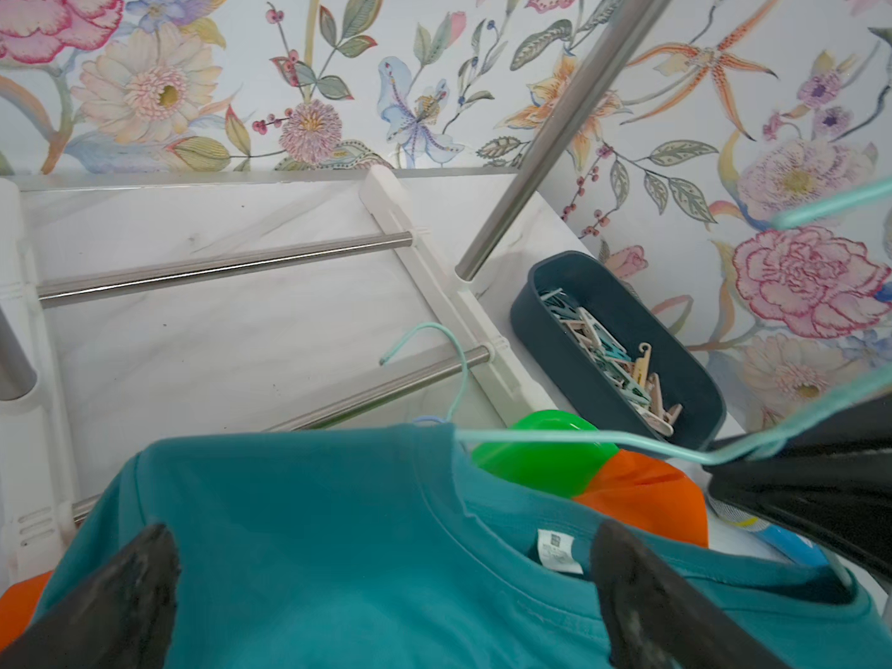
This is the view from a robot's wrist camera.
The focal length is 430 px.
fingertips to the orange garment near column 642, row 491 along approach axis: 0.156 metres
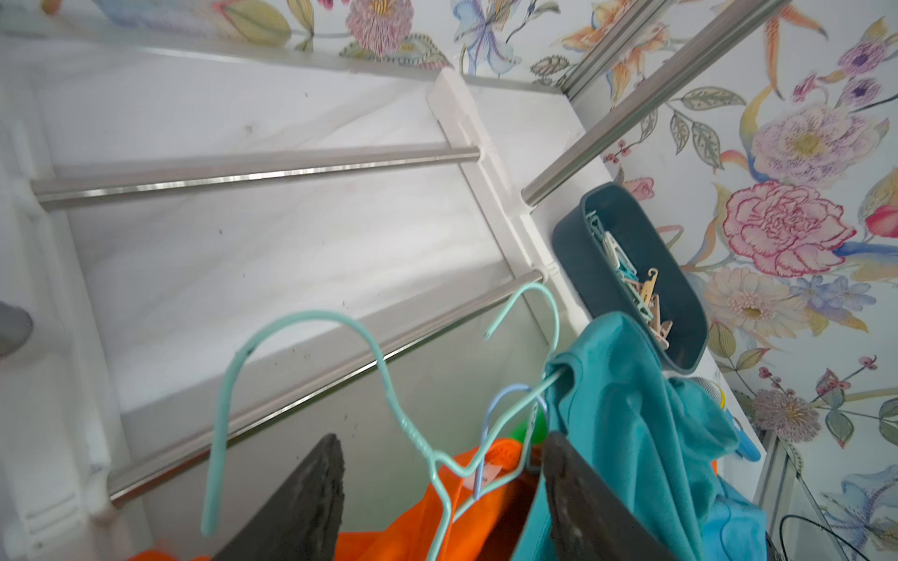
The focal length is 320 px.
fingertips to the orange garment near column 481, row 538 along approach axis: 0.020 metres
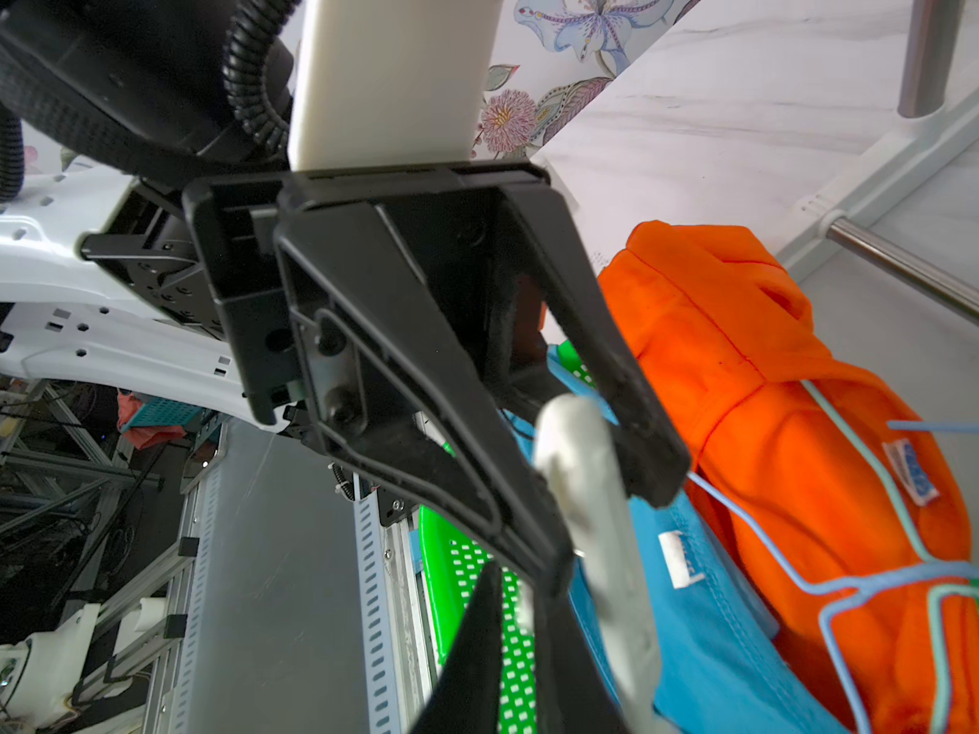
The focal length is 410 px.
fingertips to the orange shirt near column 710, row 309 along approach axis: 0.159 metres
